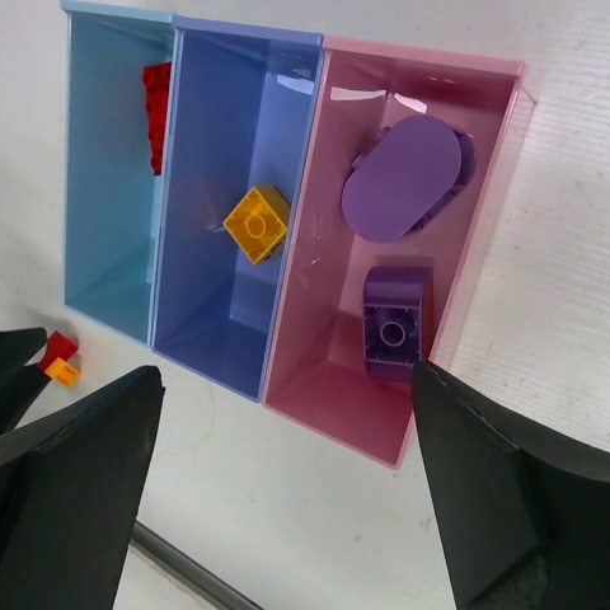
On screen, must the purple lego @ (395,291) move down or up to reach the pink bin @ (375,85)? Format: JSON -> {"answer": "up"}
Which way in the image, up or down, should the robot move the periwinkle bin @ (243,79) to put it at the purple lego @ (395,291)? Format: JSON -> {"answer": "down"}
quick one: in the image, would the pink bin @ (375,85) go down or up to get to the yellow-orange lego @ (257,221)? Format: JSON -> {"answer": "down"}
